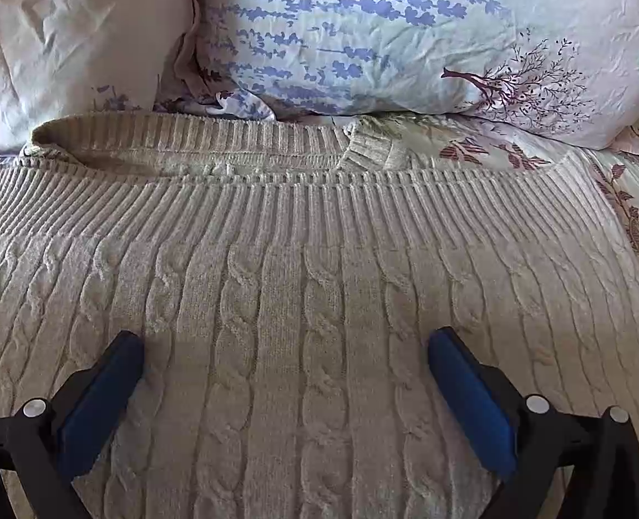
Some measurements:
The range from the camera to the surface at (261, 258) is 125 millimeters.
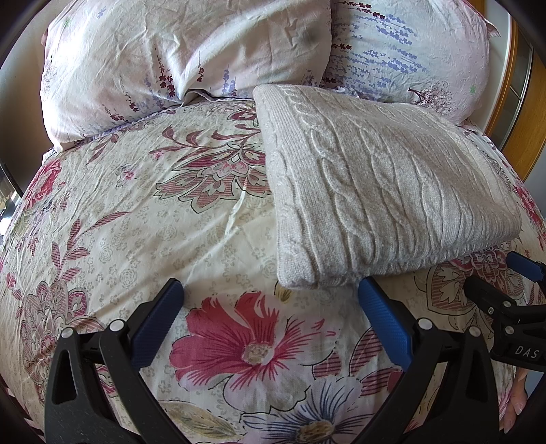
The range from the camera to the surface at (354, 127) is 103 millimeters.
